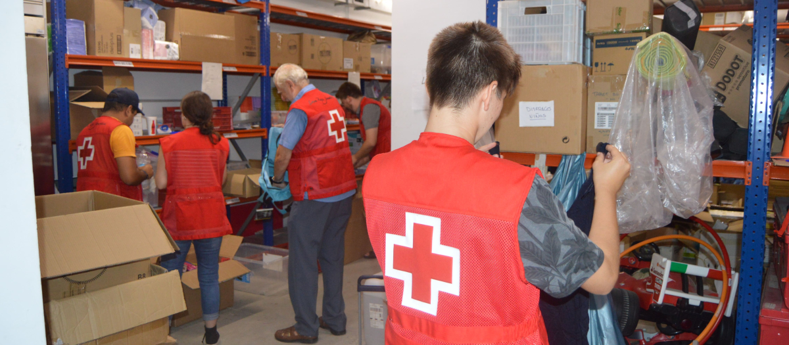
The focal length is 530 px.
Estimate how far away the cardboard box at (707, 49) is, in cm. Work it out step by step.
Edge pixels: (720, 36), (705, 63)
Physical span ≈ 12.6 cm
Apparent span = √((720 - 705)² + (63 - 36)²) = 31 px
Depth = focal length · physical span / apparent span = 530 · 12.6 / 31 = 215.4 cm
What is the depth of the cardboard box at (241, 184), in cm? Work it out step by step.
Edge pixels: (222, 188), (260, 188)
Physical span ≈ 32.1 cm
Apparent span = 260 - 222 = 38 px
Depth = focal length · physical span / apparent span = 530 · 32.1 / 38 = 447.7 cm
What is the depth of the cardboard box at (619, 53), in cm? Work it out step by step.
Edge pixels: (593, 36), (646, 36)
Physical span ≈ 20.2 cm
Apparent span = 646 - 593 = 53 px
Depth = focal length · physical span / apparent span = 530 · 20.2 / 53 = 202.0 cm
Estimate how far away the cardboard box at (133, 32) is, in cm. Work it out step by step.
Edge pixels: (132, 7), (131, 58)
Physical span ≈ 36.3 cm
Apparent span = √((132 - 131)² + (58 - 7)²) = 51 px
Depth = focal length · physical span / apparent span = 530 · 36.3 / 51 = 377.2 cm
